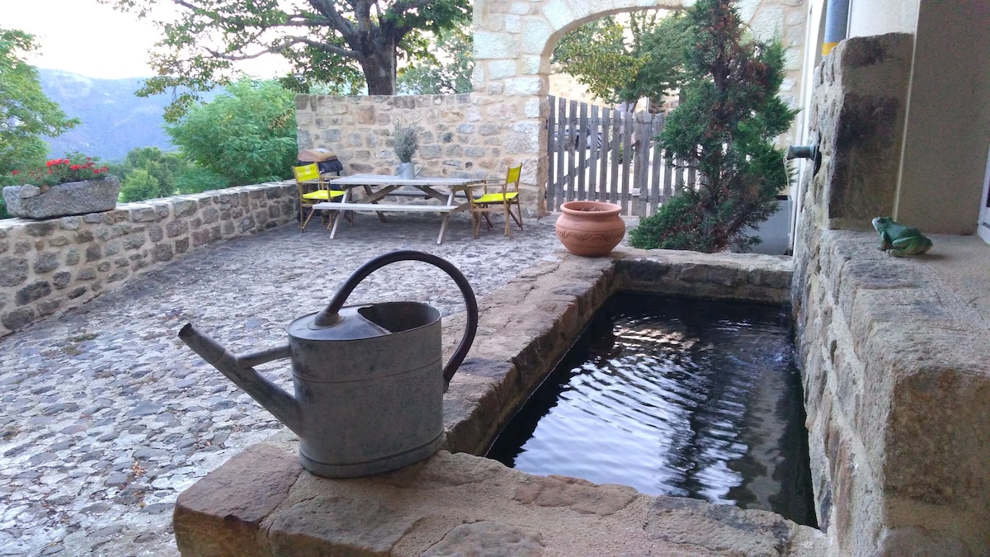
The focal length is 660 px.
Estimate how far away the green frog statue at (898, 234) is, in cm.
184.0
